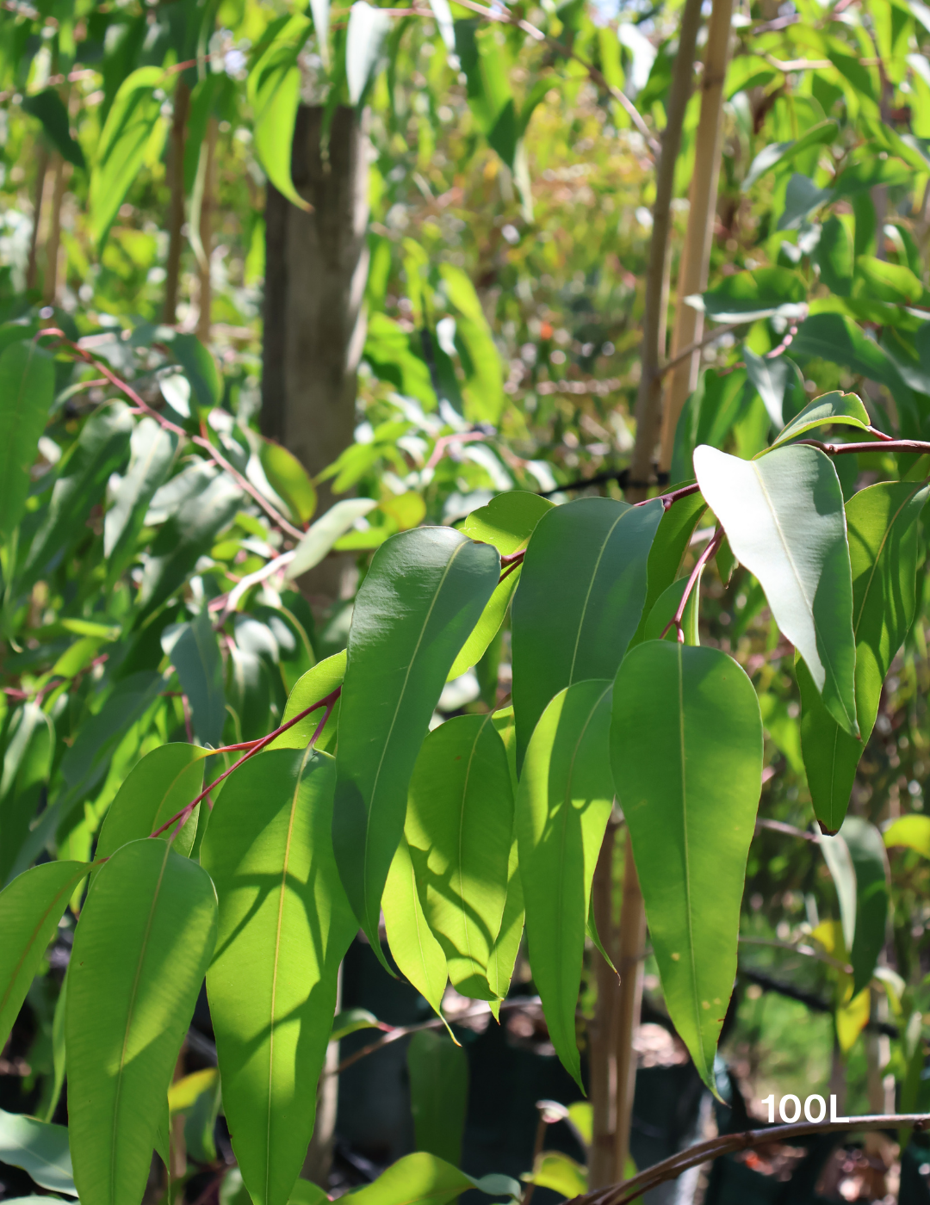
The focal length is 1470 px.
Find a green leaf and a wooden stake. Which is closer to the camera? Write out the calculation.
Green leaf: pixel (690, 821), depth ≈ 38.9 cm
Wooden stake: pixel (626, 1008), depth ≈ 78.1 cm
Compare the depths: 38.9 < 78.1
Closer to the camera: green leaf
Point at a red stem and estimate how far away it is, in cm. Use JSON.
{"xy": [252, 753], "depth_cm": 44.1}
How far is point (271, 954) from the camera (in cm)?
42.6
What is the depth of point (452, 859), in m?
0.452
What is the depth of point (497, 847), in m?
0.451
